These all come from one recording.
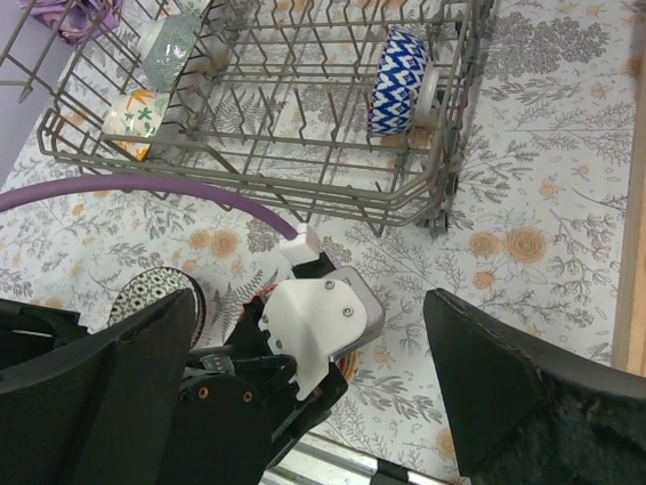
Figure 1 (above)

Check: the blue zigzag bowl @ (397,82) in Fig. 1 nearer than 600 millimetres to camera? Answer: Yes
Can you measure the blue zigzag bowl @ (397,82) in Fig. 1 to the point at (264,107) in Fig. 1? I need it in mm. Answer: 271 millimetres
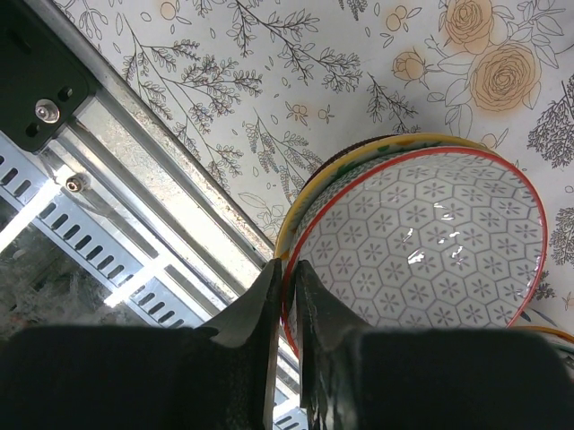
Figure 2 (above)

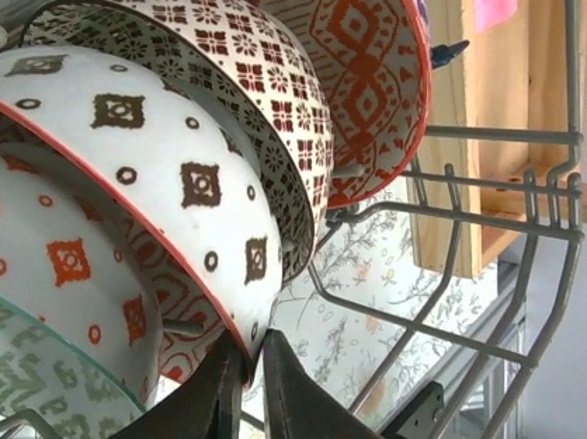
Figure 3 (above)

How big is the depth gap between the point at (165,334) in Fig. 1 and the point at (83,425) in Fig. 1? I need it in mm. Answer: About 42 millimetres.
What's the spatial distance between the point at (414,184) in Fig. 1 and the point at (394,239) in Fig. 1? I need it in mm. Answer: About 164 millimetres apart.
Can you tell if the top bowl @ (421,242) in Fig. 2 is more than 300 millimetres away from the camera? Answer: No
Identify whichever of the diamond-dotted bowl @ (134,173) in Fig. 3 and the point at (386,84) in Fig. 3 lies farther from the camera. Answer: The point at (386,84) in Fig. 3 is the more distant one.
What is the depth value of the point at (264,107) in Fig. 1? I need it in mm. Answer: I'd estimate 646 millimetres.
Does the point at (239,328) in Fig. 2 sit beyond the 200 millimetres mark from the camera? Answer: No
